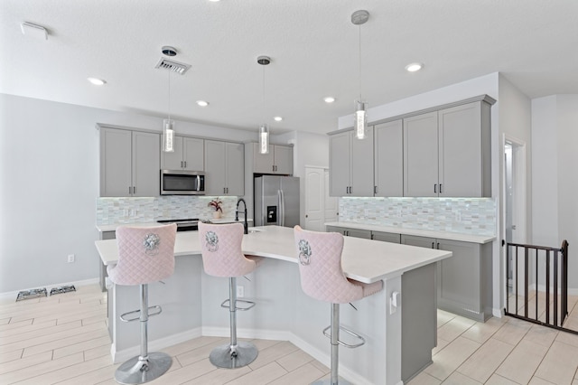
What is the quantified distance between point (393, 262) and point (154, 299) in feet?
6.75

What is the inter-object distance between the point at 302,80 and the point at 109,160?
3.11m

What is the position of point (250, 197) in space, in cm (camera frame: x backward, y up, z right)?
(-566, -10, -75)

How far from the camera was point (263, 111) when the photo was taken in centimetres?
475

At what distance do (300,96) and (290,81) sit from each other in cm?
55

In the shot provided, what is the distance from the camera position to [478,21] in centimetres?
226

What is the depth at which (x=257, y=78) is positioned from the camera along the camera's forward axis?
11.1 feet

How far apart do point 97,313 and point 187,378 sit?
1893 mm

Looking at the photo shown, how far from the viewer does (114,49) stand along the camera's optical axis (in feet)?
8.70

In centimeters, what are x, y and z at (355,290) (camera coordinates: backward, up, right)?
(-175, -59, 40)

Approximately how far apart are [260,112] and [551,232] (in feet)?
14.9

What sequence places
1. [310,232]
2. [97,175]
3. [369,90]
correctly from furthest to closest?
[97,175] → [369,90] → [310,232]

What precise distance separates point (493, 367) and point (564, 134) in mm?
3477

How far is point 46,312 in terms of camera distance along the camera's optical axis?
3.42 meters

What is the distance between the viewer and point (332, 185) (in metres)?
4.96

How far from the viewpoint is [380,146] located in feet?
13.7

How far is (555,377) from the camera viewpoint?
217cm

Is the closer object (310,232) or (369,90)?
(310,232)

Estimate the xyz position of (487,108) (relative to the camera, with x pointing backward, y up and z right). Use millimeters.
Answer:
(-3227, 926, 2197)

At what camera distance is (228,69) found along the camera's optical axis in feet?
10.2

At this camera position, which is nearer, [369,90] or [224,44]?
[224,44]

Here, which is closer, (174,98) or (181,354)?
(181,354)

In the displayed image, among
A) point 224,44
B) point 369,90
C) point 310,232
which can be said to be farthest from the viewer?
point 369,90
